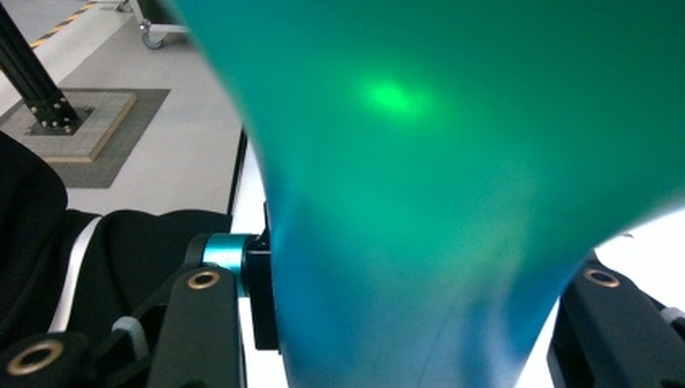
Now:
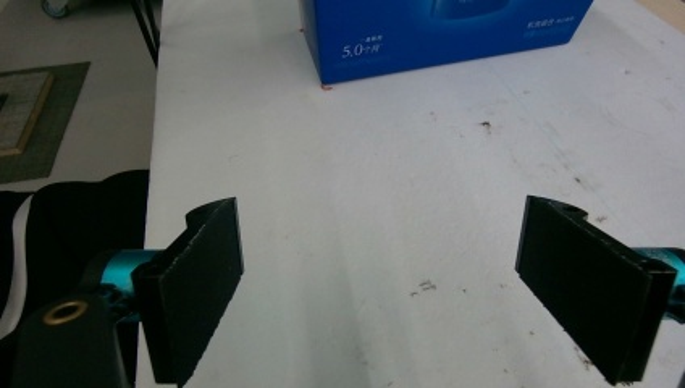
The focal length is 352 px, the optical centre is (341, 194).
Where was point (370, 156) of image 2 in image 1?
hidden
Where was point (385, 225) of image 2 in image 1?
hidden
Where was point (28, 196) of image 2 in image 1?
[93, 218]
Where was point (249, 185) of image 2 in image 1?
hidden
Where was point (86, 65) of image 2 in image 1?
[166, 92]
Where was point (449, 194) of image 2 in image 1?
hidden
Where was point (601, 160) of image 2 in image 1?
out of view
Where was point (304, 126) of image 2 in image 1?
hidden
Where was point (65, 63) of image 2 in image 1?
[149, 88]
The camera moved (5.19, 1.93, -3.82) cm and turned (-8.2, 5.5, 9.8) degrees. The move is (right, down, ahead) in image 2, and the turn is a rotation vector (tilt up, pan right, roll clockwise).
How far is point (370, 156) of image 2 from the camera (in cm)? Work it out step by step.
Match in image 1: hidden, so can't triangulate
Depth ~ 26.0 cm
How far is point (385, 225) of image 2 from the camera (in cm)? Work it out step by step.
Match in image 1: hidden, so can't triangulate
Depth ~ 22.7 cm
